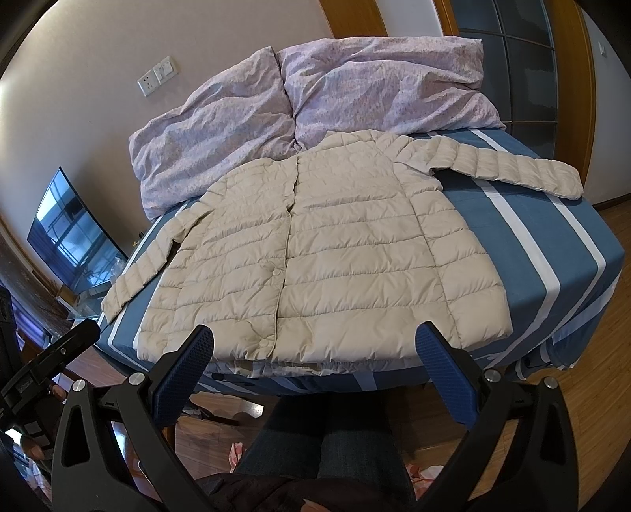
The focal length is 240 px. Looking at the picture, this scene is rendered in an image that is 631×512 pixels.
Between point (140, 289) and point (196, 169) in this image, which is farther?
point (196, 169)

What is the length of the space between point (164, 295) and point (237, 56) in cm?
69.5

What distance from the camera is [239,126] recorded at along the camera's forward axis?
58.5 cm

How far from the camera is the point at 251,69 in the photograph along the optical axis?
509 millimetres

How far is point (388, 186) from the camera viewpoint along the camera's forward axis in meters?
0.361

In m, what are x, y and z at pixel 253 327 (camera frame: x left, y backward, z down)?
(0.063, -0.243, 0.073)

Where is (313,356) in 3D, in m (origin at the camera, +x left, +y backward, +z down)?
(0.001, -0.208, 0.090)

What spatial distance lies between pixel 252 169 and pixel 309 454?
0.662m

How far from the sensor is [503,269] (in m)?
0.223

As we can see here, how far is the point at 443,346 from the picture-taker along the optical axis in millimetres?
87

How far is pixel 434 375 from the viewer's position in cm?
8.9

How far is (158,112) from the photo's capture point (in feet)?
2.121

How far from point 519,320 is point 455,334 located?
0.099 meters

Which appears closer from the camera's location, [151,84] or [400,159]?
[400,159]

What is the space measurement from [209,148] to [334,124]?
14.50 inches

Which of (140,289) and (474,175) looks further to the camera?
(140,289)

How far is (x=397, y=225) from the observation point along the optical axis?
0.294 m
